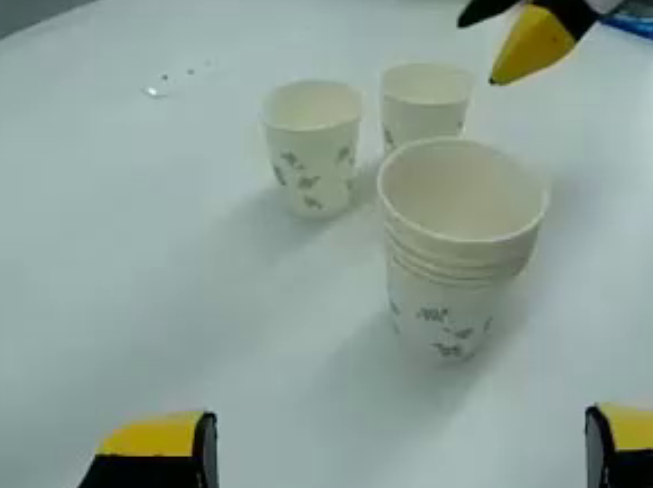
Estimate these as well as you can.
Width of the white paper cup at (321, 181) please.
The true width of the white paper cup at (321, 181) is 5.8 centimetres.

How long is the white paper cup at (321, 181) from one end to the other?
Taking its longest dimension, the white paper cup at (321, 181) measures about 9.6 centimetres.

Can you tell how far the white paper cup at (321, 181) is from the camera?
Relative to the camera, the white paper cup at (321, 181) sits at a depth of 32.6 centimetres.

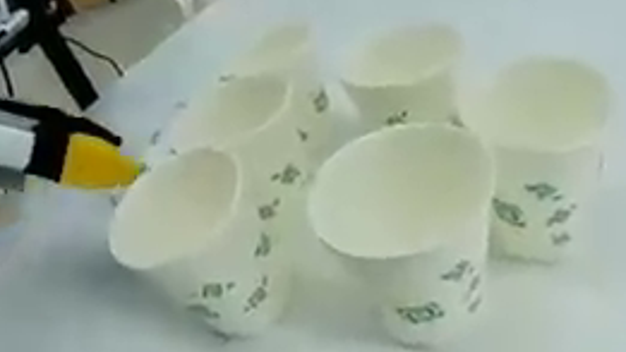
Can you tell how far the white paper cup at (399, 197) is from the camera?
Relative to the camera, the white paper cup at (399, 197) sits at a depth of 19.9 centimetres.

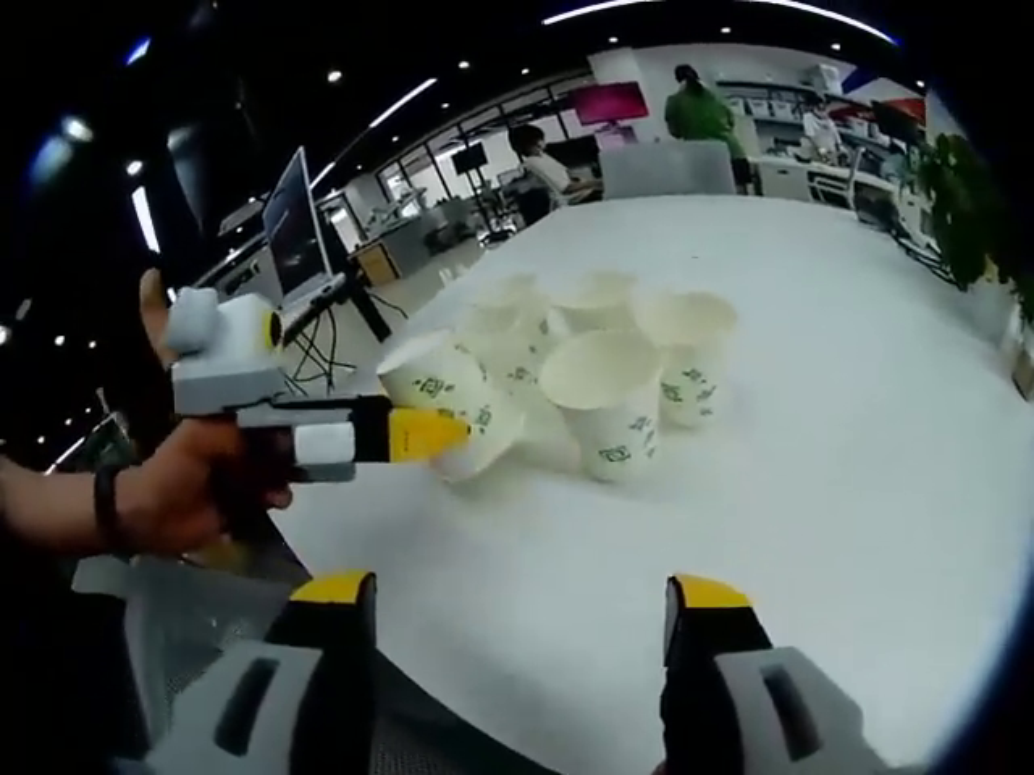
Can you tell how far the white paper cup at (601, 375) is from the camera?
Relative to the camera, the white paper cup at (601, 375) sits at a depth of 19.7 centimetres.

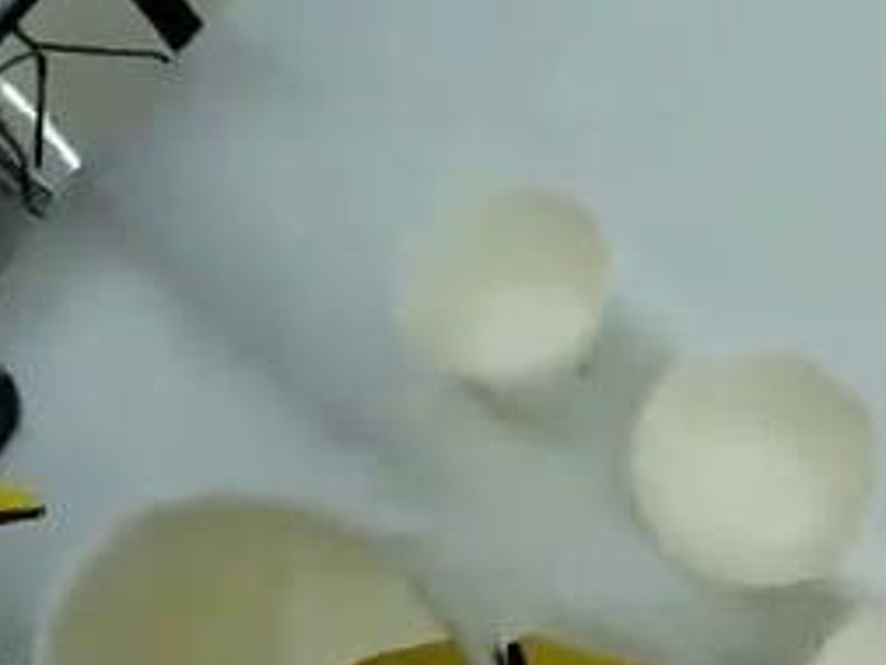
Can you tell how far the white paper cup at (502, 295) is from the camera?
Relative to the camera, the white paper cup at (502, 295) sits at a depth of 24.0 centimetres.

